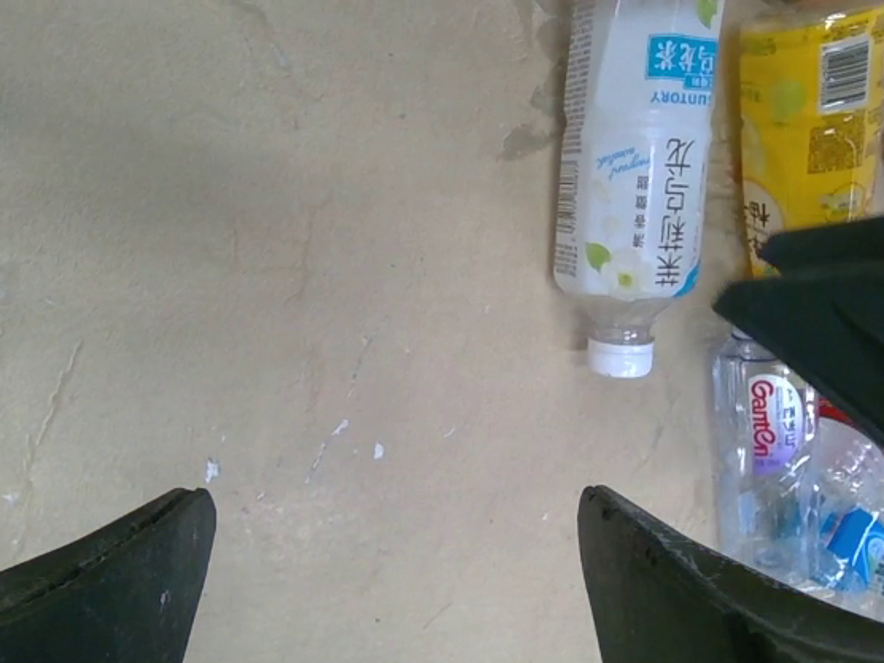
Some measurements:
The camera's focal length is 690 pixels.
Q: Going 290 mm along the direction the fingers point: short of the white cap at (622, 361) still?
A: No.
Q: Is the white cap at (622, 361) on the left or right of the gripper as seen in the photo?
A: right
